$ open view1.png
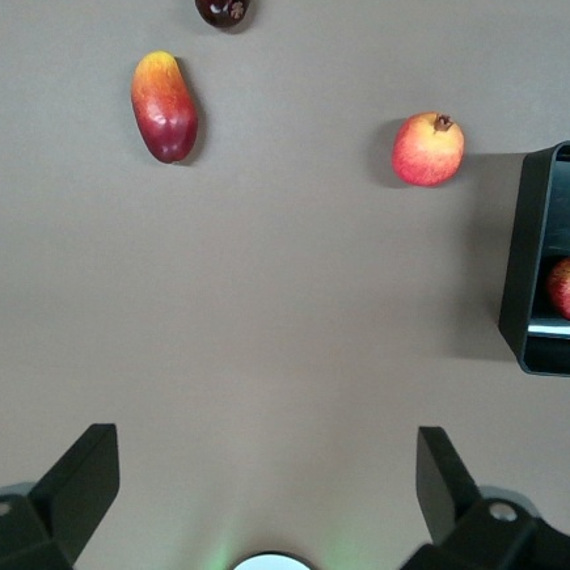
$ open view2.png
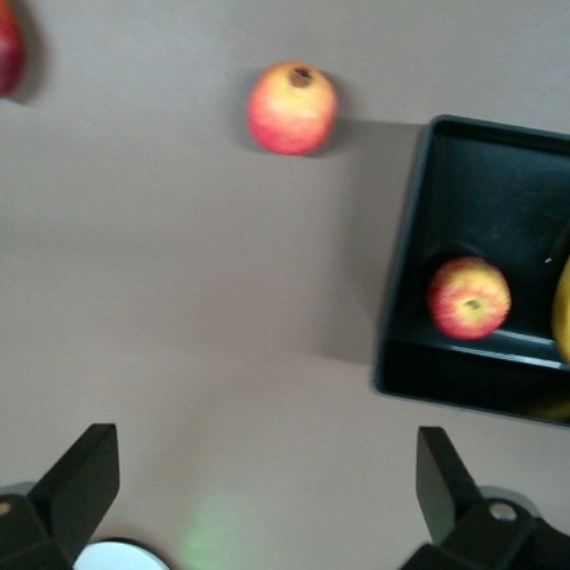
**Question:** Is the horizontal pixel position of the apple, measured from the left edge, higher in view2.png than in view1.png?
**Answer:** No

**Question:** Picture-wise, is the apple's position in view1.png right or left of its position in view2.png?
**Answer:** Right

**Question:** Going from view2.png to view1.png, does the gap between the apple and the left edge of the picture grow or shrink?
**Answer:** Grow

